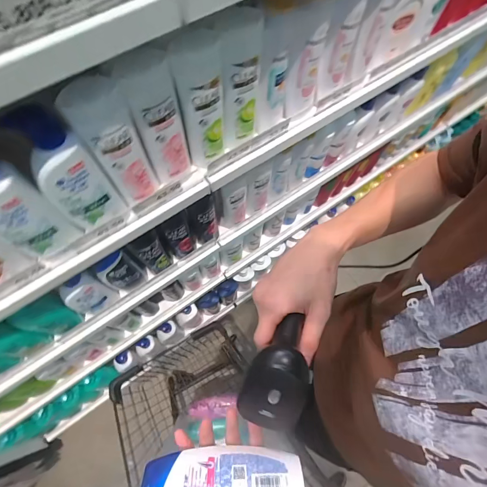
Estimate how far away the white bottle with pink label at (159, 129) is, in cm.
44.6
